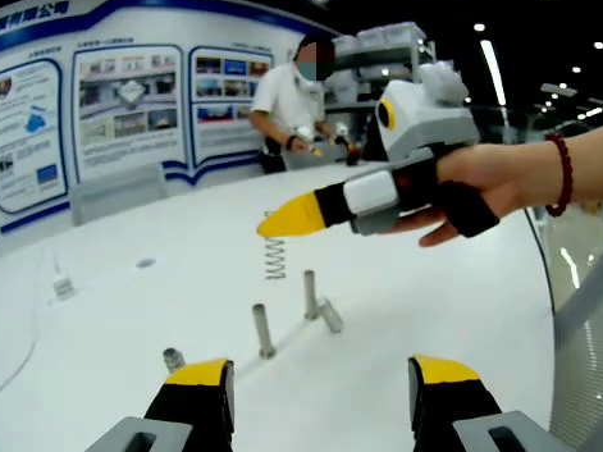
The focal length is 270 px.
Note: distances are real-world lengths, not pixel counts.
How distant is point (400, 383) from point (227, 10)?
9.733ft

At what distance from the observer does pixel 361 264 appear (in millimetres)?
406

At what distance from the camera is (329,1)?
2739mm

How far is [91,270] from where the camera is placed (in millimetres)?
418

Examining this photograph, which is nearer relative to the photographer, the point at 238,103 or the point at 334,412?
the point at 334,412

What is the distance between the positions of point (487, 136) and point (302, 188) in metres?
5.282

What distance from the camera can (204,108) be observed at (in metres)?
2.133

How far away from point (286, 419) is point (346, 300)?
0.175 metres

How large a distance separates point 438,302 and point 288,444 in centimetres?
23.8

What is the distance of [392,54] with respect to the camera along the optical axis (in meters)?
2.093

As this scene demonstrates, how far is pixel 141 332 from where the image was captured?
266 mm

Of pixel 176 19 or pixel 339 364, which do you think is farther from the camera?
pixel 176 19

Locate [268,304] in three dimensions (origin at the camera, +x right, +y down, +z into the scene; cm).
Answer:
(-4.1, 9.6, 32.3)

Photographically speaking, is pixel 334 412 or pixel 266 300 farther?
pixel 266 300

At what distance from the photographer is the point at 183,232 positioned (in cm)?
59.6

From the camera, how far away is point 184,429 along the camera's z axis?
55 mm

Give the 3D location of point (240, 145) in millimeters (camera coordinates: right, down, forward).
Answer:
(-598, -779, 2505)
